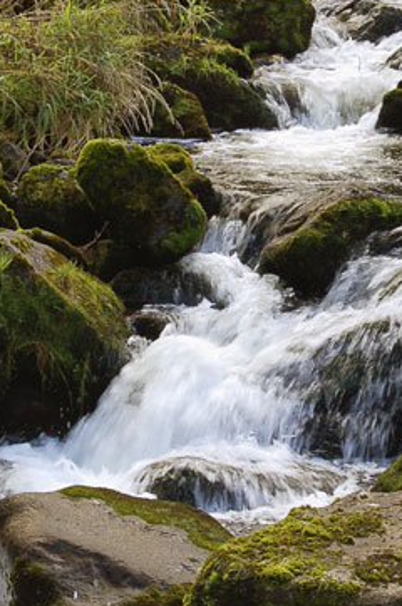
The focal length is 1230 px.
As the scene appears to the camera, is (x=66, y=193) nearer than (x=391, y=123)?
Yes

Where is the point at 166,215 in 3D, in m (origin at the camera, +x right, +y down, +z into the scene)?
(-0.17, -0.42, 5.92)

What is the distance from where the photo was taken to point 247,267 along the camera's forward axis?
5.99 m

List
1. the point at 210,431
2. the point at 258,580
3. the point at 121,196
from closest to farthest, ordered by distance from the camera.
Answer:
the point at 258,580 → the point at 210,431 → the point at 121,196

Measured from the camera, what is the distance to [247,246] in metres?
6.12

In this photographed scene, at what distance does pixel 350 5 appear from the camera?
991 centimetres

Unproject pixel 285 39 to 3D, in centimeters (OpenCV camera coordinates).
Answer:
(63, -197, 906)

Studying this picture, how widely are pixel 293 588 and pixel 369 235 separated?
3.35 meters

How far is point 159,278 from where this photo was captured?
5.90 meters

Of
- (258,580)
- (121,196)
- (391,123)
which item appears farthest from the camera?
(391,123)

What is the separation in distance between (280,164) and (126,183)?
1.65 meters

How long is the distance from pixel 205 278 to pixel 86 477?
1.46m

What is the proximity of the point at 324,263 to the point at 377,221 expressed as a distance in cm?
36

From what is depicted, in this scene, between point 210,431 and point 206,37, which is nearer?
point 210,431

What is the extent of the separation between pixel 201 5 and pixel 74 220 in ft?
9.87

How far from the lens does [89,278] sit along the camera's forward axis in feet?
17.5

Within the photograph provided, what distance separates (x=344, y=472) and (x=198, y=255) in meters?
1.77

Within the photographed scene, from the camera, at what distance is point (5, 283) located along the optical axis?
193 inches

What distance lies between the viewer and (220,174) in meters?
6.97

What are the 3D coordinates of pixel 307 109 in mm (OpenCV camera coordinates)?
(729, -1328, 8358)

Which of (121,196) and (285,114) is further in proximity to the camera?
(285,114)

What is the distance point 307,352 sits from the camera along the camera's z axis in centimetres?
514

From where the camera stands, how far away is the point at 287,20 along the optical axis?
9.07 metres
